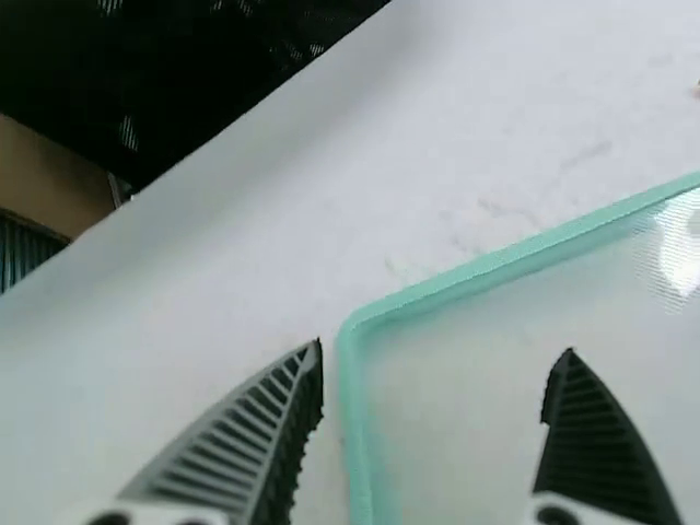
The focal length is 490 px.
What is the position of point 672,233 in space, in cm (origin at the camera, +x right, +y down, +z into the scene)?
(15.6, -1.5, 24.0)

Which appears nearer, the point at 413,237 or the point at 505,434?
the point at 505,434

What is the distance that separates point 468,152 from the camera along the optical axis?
1.048 feet

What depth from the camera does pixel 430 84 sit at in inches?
14.40

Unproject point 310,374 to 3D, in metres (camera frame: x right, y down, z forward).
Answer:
(-0.010, 0.026, 0.117)

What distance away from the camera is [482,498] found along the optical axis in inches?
8.49

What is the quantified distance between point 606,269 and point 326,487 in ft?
0.574

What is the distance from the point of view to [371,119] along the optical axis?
0.376 m

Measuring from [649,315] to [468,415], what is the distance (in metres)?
0.093

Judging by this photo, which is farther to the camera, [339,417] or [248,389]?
[339,417]

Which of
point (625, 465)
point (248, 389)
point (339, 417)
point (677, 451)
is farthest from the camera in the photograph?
point (339, 417)

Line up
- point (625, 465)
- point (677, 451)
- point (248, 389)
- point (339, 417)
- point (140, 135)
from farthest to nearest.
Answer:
point (140, 135), point (339, 417), point (677, 451), point (248, 389), point (625, 465)

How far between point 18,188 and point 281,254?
1177 millimetres

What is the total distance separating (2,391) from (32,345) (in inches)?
1.74

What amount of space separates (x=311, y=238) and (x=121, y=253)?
20.7cm

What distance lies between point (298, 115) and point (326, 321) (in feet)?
0.671

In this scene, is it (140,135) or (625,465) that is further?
(140,135)

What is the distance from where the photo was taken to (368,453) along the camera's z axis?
0.809 feet

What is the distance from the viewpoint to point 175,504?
0.263 ft

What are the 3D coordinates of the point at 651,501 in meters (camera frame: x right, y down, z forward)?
(0.046, 0.036, 0.075)

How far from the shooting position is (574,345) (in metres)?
0.231

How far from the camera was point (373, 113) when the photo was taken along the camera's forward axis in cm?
37.9

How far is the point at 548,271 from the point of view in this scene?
0.837 ft
